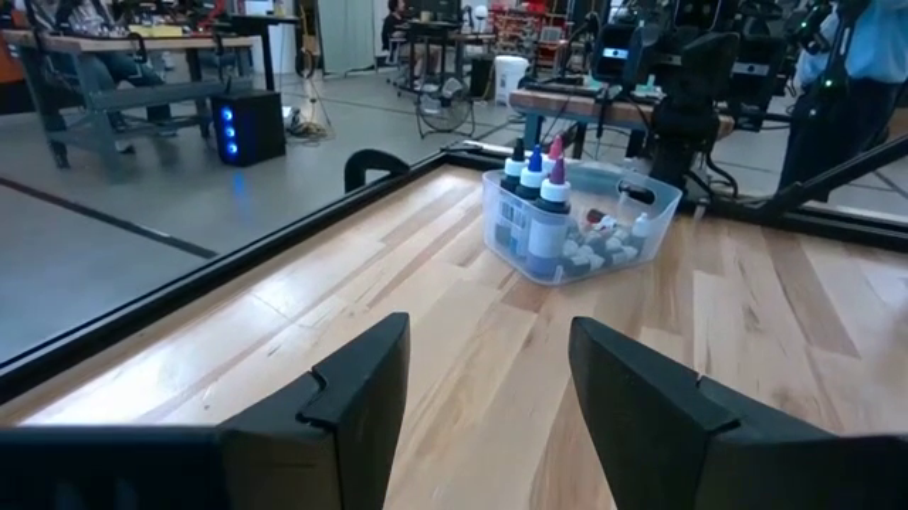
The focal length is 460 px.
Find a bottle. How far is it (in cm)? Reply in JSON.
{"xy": [554, 203], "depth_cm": 44.5}
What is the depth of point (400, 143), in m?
3.818
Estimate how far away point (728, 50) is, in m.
0.466
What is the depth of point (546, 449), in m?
0.289
